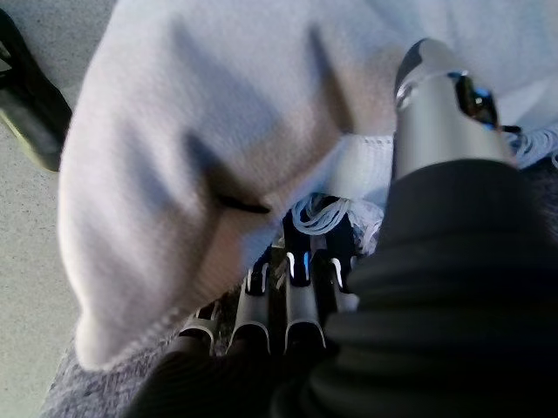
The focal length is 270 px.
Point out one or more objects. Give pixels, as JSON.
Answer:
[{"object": "cushion", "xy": [217, 113]}]

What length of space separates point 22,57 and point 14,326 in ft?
1.215

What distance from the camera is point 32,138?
31.8 cm

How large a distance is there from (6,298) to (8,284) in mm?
23

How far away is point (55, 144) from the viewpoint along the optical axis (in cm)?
32.6

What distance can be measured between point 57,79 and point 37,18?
6.5 centimetres

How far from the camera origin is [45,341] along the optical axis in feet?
1.348

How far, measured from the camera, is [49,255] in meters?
0.375

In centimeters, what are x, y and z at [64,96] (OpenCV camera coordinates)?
(-26.2, -14.4, 32.7)

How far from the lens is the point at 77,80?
0.326 metres

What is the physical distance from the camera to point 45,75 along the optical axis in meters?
0.314

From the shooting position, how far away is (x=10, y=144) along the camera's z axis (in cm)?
32.3

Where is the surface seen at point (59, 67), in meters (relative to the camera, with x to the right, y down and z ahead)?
(-0.260, -0.174, 0.317)

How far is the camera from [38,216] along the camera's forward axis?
0.356 metres

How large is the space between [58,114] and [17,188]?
11.2 cm
